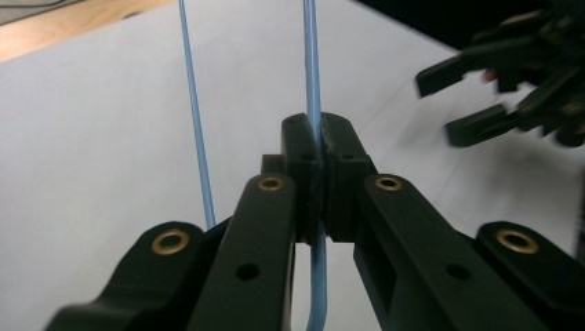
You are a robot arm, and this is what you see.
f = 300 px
<question>Give the depth of the surface at (559, 171) relative to the camera.</question>
<answer>The depth is 296 millimeters.</answer>
<question>Along the viewing direction, how far away is the surface at (113, 192)?</question>
<answer>Looks like 223 millimeters.</answer>
<question>What's nearer the camera in this picture, the surface at (297, 269) or the surface at (68, 46)?</question>
<answer>I'd say the surface at (297, 269).</answer>
<question>What's the range from the camera to the surface at (335, 83)?</question>
<answer>Depth: 331 millimeters.</answer>
